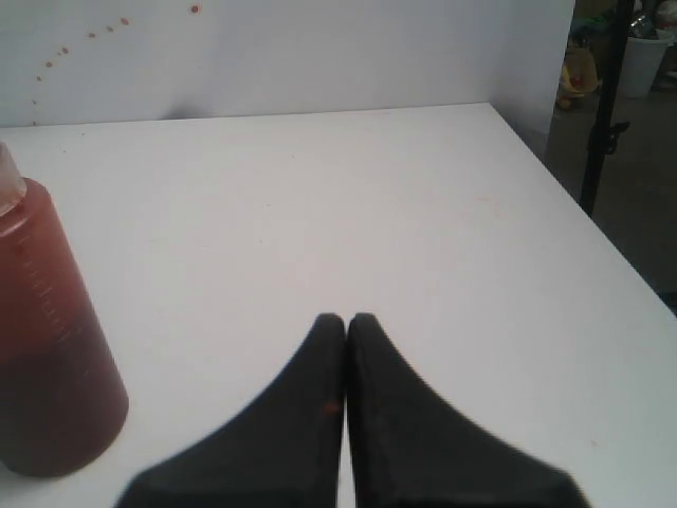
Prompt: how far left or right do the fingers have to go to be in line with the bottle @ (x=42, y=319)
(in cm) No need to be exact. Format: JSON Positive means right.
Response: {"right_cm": -13}

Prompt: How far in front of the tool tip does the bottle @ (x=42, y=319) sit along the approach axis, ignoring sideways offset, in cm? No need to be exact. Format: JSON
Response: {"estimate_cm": 11}

